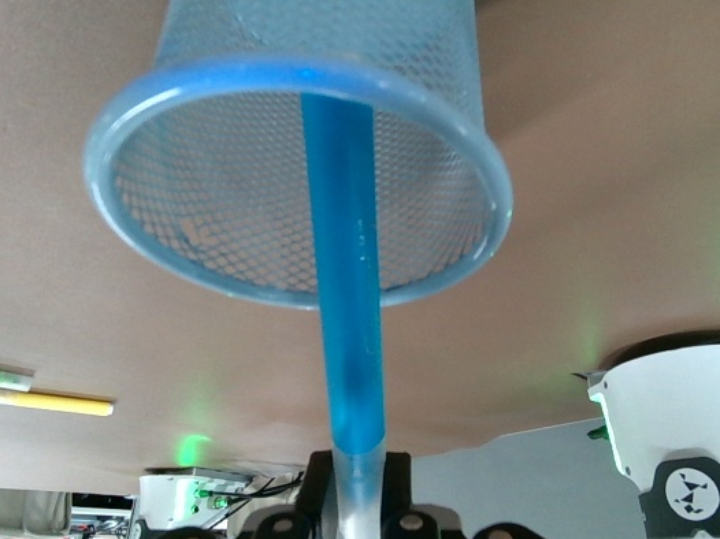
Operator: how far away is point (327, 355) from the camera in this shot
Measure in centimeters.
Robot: About 12.9 cm
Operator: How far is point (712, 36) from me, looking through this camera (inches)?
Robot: About 7.1 in
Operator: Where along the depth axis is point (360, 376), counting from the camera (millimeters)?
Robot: About 129 mm
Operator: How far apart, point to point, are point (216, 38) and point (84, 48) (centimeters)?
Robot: About 14.5 cm
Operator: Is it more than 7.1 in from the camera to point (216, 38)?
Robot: No
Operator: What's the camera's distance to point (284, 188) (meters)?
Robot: About 0.164 m
